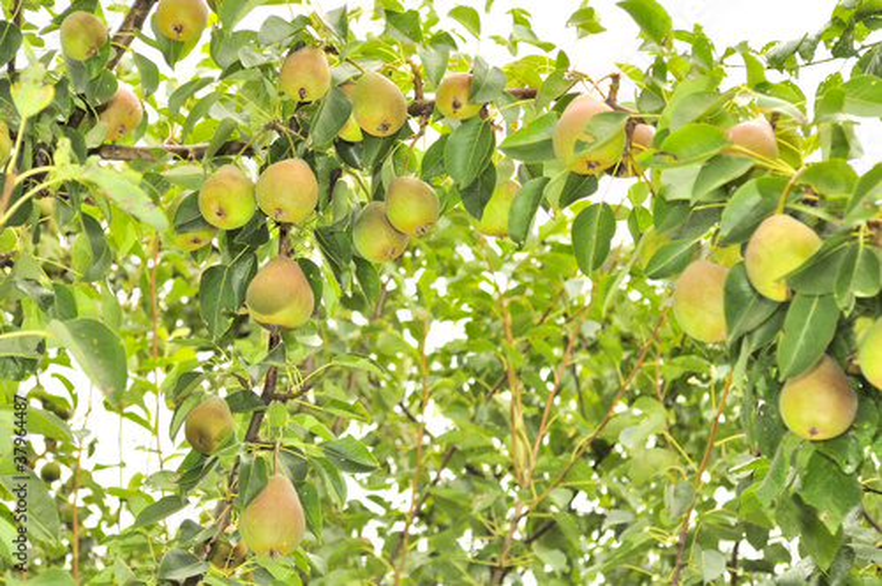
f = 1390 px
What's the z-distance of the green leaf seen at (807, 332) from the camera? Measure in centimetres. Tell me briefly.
Estimated at 114.1 cm.
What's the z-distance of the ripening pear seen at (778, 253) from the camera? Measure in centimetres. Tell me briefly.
Estimated at 114.2 cm.
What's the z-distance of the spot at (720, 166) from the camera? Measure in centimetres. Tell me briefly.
Estimated at 119.6 cm.
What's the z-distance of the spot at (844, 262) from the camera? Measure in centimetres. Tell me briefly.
Estimated at 111.0 cm.
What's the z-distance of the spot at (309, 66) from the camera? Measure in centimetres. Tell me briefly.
Estimated at 146.6 cm.
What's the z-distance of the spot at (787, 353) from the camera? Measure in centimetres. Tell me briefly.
Estimated at 114.0 cm.
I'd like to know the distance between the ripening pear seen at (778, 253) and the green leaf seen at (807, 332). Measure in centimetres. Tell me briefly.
The distance is about 6.9 cm.
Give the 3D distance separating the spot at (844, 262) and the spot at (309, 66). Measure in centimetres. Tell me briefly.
Approximately 62.1 cm.
